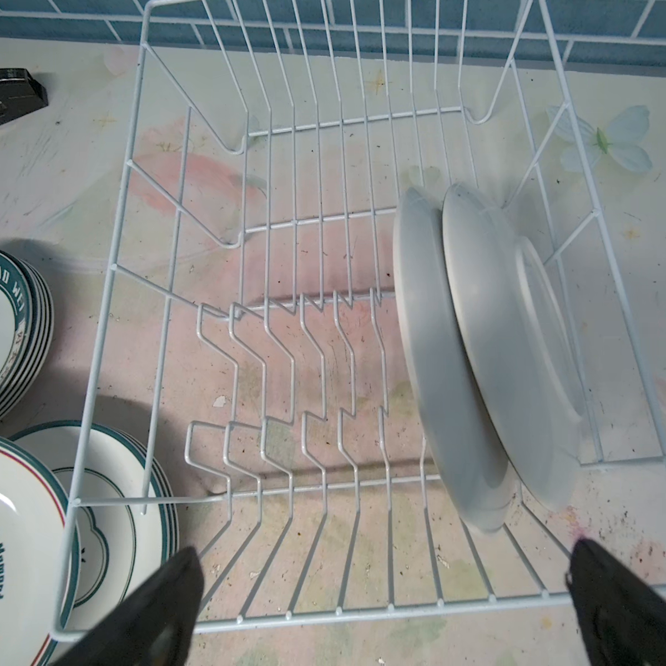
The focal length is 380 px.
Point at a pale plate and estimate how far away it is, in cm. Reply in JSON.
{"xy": [474, 465], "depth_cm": 16.9}
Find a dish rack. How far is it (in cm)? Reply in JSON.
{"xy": [314, 491], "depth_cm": 31.4}
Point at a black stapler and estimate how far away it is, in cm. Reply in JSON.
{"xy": [4, 93], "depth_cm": 44.1}
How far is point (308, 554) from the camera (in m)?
0.30
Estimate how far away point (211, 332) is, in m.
0.36
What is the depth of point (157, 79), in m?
0.46
